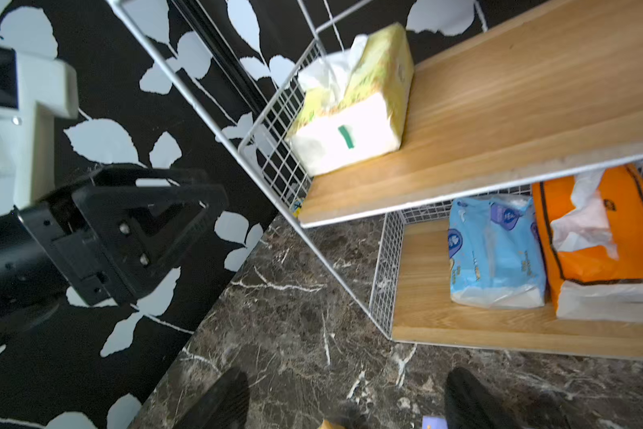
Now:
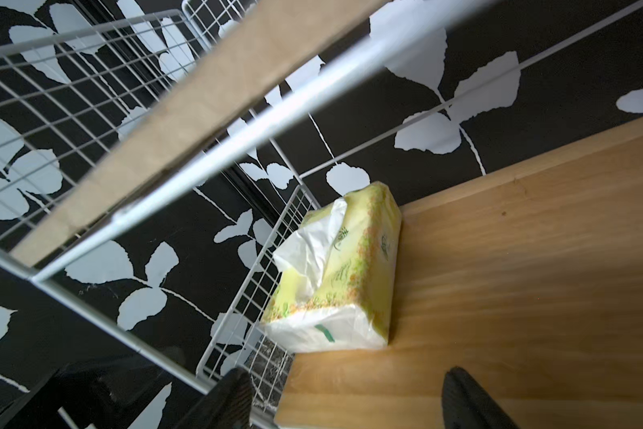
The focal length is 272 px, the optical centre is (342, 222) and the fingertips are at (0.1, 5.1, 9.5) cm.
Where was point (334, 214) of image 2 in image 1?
[354, 48]
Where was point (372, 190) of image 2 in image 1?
[391, 27]
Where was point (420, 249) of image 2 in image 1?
[430, 88]
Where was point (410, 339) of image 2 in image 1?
[419, 142]
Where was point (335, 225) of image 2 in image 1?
[356, 56]
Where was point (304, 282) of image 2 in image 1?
[328, 96]
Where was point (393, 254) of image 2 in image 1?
[406, 86]
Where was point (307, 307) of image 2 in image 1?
[332, 111]
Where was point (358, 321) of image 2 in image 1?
[379, 113]
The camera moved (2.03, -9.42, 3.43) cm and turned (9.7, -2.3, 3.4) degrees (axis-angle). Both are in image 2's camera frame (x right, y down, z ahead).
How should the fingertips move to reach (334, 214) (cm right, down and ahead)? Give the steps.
Match in image 1: (354, 48)
Lens distortion: small, but non-square pixels can throw off triangulation
Depth ≈ 22.4 cm
Right of the camera = (x - centre x) × depth / focal length = (334 - 342) × 22.4 / 272 = -0.7 cm
Down from the camera = (y - centre y) × depth / focal length = (214 - 222) × 22.4 / 272 = -0.7 cm
From the fingertips = (right, down, depth) - fingertips = (-0.7, -0.7, 22.4) - (0.1, 5.1, 9.5) = (-0.8, -5.8, 12.9) cm
Between the fingers? no
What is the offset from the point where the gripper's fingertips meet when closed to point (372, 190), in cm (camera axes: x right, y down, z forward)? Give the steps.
Match in image 1: (391, 27)
Lens distortion: small, but non-square pixels can throw off triangulation
Depth ≈ 23.1 cm
Right of the camera ≈ 2.6 cm
Down from the camera ≈ -2.5 cm
From the fingertips = (right, down, depth) - fingertips = (2.6, -2.5, 23.1) - (0.1, 5.1, 9.5) = (2.5, -7.6, 13.6) cm
Between the fingers? no
